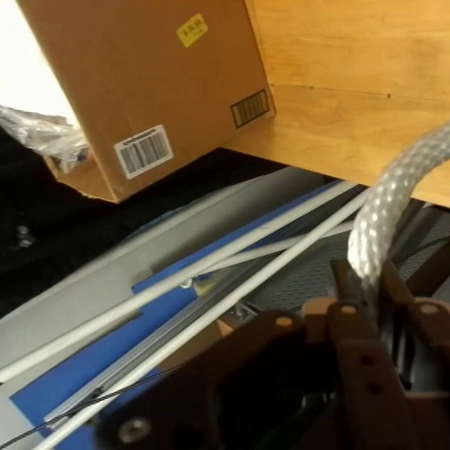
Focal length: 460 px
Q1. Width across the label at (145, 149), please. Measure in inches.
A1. 1.9 inches

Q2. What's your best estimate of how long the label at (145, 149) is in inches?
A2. 2.9 inches

